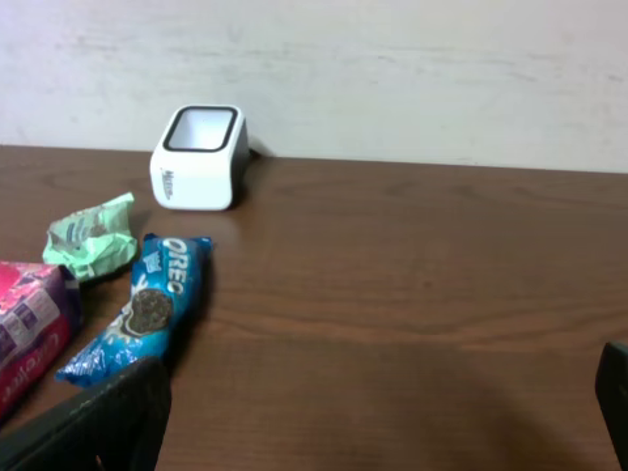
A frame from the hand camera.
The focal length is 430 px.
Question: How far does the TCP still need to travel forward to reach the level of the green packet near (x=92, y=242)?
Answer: approximately 24.6 centimetres

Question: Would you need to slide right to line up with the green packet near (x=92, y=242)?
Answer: no

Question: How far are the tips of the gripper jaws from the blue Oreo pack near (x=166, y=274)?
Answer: approximately 26.4 centimetres

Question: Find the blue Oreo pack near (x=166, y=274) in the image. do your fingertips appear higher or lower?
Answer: lower

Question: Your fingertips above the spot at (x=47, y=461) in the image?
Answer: yes

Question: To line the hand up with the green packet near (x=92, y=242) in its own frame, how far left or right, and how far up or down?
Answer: 23.9 centimetres to the left / 8.3 centimetres down

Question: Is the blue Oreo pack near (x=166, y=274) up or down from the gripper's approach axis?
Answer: down

